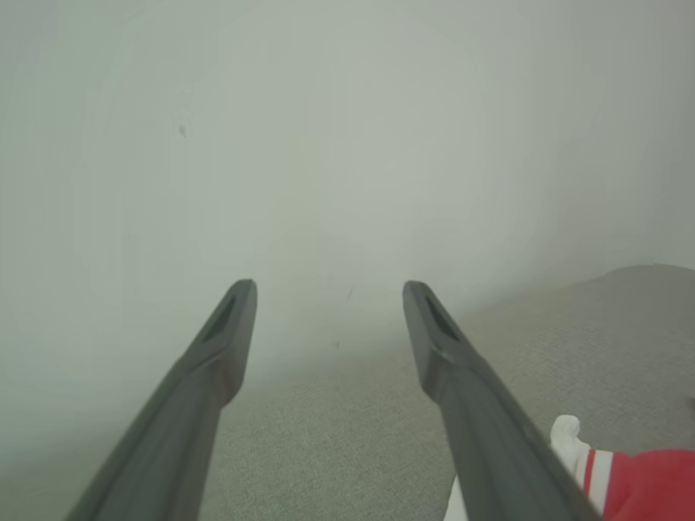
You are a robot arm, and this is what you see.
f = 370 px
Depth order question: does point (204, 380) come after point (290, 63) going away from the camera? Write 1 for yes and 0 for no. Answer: 0
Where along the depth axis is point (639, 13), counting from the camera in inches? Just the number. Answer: 24.7
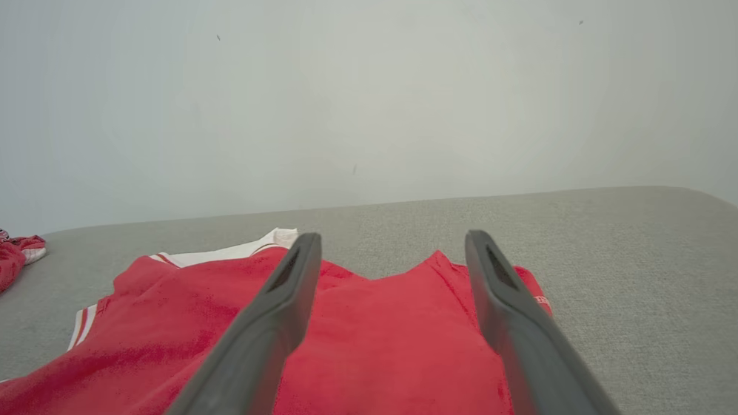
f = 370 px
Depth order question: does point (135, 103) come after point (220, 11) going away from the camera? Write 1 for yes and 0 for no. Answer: 1
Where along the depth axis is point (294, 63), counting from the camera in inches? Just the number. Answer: 24.4
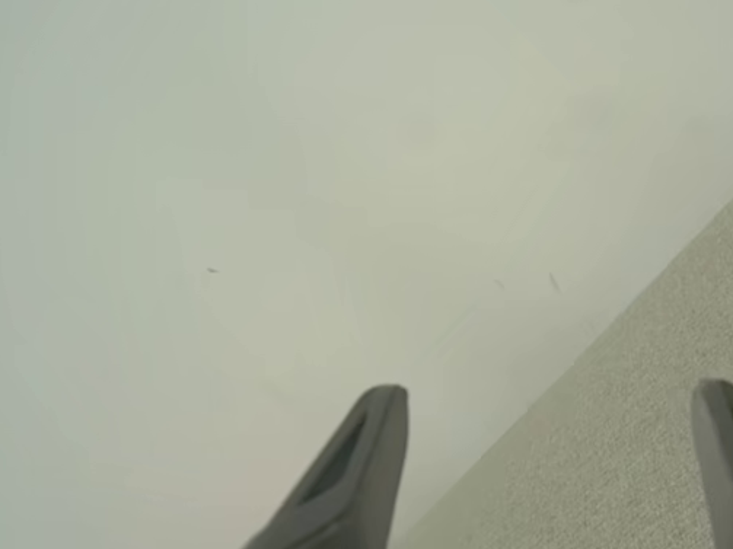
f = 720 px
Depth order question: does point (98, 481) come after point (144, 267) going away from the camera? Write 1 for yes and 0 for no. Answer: 1
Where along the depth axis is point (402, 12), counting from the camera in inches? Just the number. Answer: 23.1
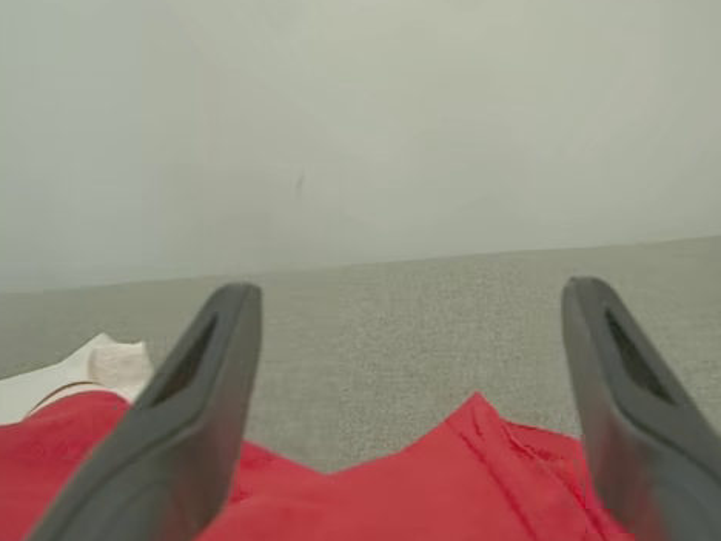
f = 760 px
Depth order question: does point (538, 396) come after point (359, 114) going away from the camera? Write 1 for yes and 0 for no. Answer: 0
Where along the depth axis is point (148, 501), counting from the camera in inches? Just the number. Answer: 3.1
